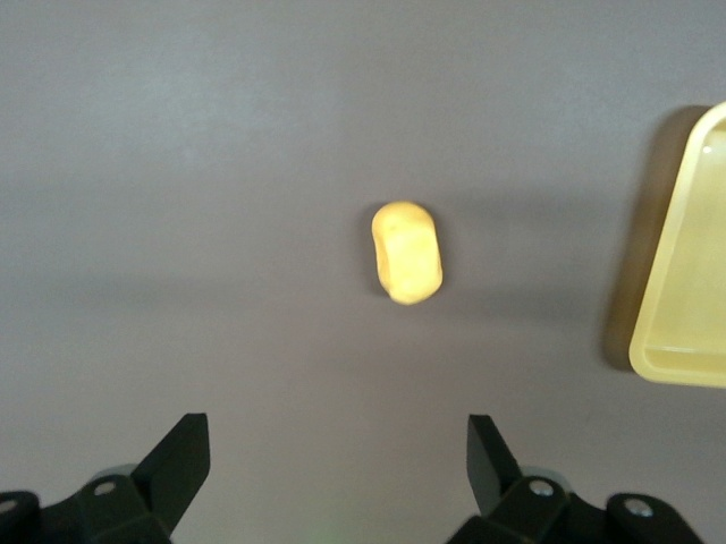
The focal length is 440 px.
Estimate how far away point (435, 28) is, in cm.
37.3
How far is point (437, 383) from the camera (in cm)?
46.2
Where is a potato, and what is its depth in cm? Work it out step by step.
Position in the image: (407, 251)
Edges: (399, 201), (415, 303)
Size in the image = √((415 − 399)² + (303 − 201)²) = 103 px
Physical size ≈ 9.1 cm
Distance from the camera = focal length × physical size ÷ size in the image = 440 × 9.1 ÷ 103 = 38.9 cm
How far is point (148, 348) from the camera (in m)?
0.47
